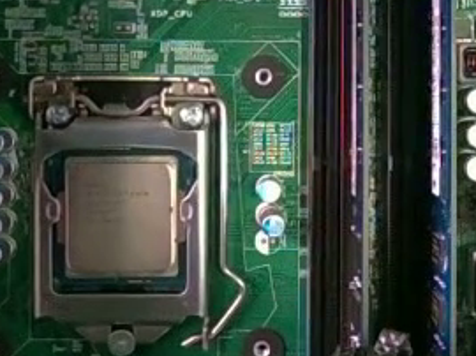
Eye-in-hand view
**In the picture, is moving to the processor socket from the centre a move away from or towards the left edge?**
towards

**Would the right arm have the shorter reach to the processor socket, if arms stood at the photo's left and right edges?**
no

